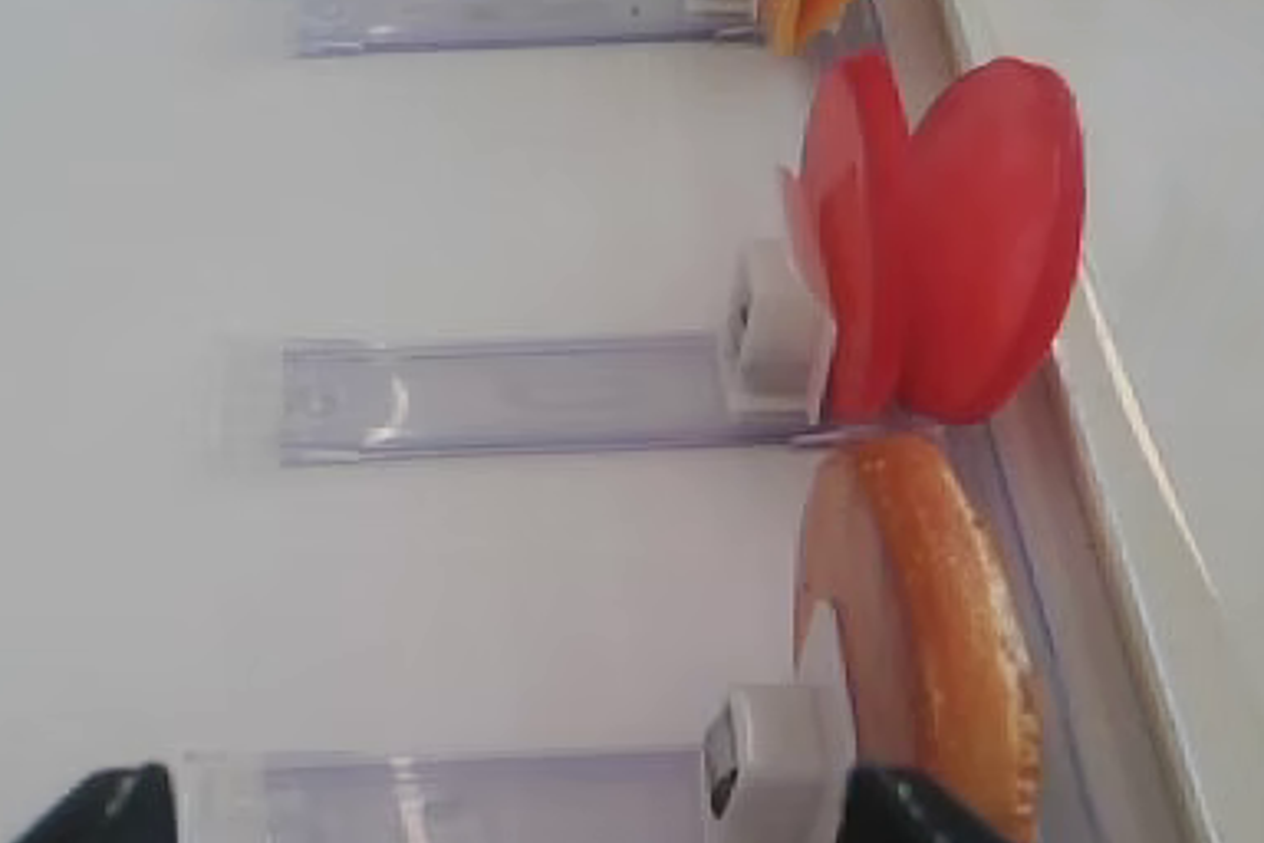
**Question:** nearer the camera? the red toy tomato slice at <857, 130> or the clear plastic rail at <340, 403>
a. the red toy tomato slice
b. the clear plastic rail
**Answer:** a

